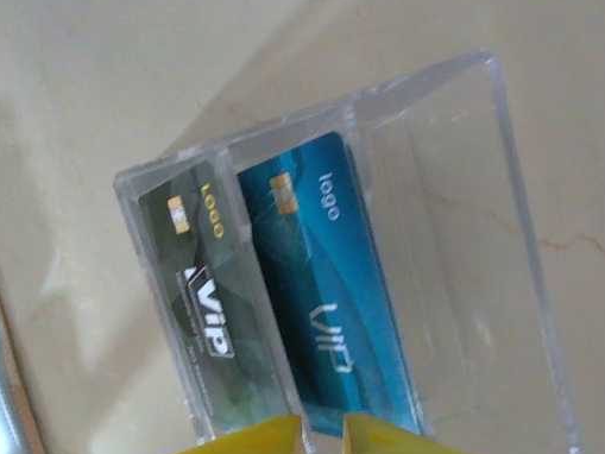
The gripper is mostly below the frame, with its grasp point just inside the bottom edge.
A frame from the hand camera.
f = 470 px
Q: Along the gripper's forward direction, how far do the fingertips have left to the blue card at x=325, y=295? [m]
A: roughly 0.044 m
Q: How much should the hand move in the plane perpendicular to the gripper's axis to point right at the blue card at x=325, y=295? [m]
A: right: 0.001 m and up: 0.008 m
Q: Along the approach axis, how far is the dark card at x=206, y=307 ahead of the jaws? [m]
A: roughly 0.057 m
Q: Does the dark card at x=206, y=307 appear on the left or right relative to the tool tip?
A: left
